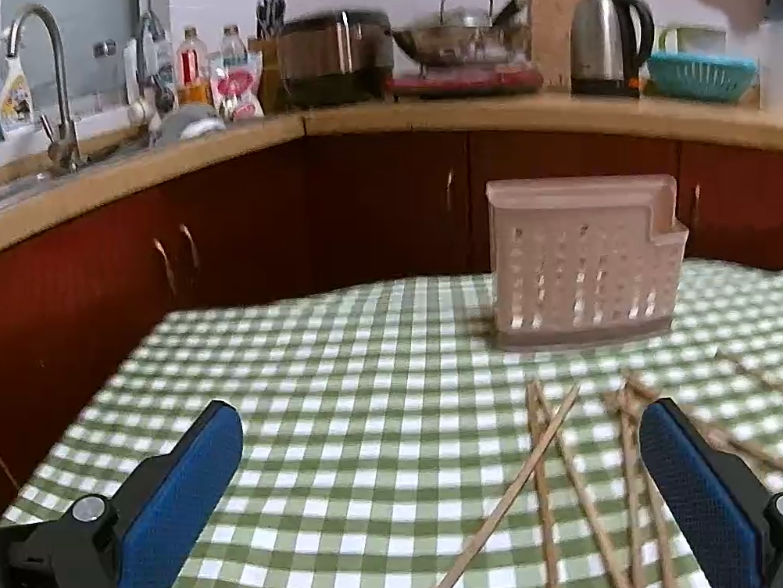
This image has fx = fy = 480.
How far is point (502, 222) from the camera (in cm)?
40.1
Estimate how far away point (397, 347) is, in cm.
47.4
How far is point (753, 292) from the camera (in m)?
0.516
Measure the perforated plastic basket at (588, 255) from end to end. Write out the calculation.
Physical span ≈ 15.8 cm
Edges: (585, 178), (595, 342)
Span in the image = √((595 - 585)² + (342 - 178)²) = 164 px
